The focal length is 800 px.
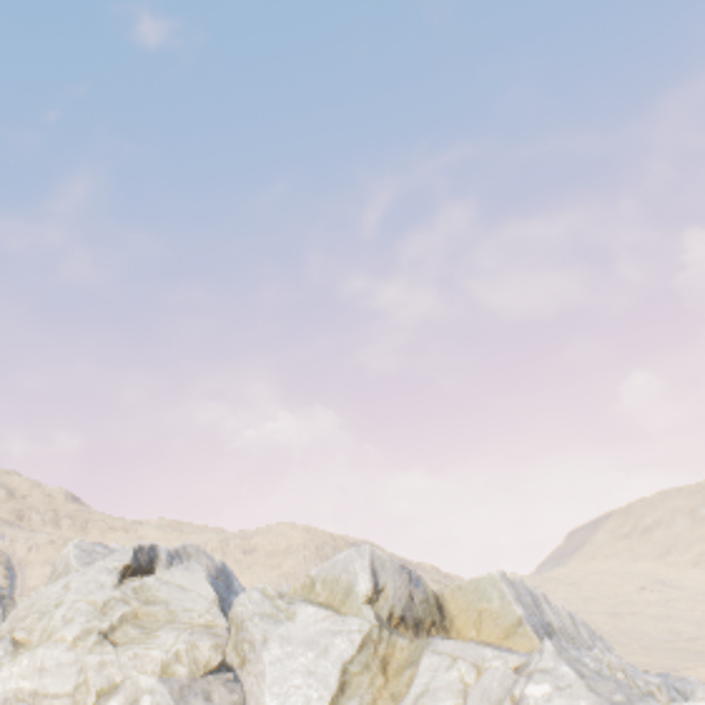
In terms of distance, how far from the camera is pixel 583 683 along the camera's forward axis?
24731mm

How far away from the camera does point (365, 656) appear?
3103 centimetres

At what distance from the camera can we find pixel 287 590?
125 ft

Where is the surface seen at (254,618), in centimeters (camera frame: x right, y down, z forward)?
(-433, 1112, 3339)

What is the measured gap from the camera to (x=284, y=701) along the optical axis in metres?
29.4

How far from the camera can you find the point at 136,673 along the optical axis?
33.2 m

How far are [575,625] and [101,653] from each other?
23.5 m

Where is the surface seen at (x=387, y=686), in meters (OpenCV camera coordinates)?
(1.00, 12.45, 30.60)

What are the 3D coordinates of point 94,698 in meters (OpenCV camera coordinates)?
(-10.83, 14.32, 32.38)

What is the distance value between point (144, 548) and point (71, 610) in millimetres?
8052

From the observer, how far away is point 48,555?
70281 mm

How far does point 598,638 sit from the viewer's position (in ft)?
148

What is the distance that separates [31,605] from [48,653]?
4.58 metres

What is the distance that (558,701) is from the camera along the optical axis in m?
24.4

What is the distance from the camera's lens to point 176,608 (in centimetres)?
3673
